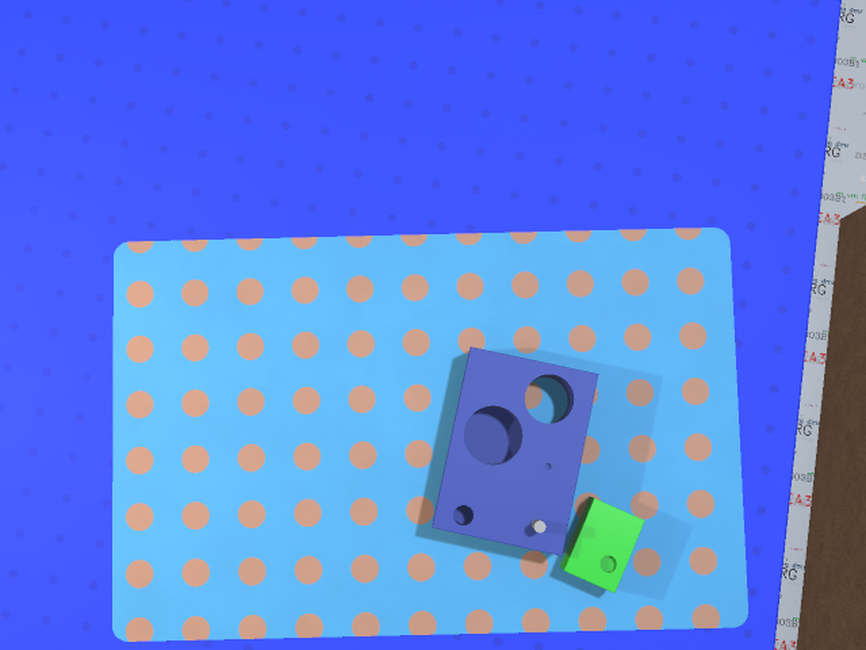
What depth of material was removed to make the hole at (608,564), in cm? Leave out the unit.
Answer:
0.5
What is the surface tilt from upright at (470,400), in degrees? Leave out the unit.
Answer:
90
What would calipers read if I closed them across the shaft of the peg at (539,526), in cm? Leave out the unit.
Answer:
0.9
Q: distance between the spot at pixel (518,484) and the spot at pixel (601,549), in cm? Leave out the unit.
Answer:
8.2
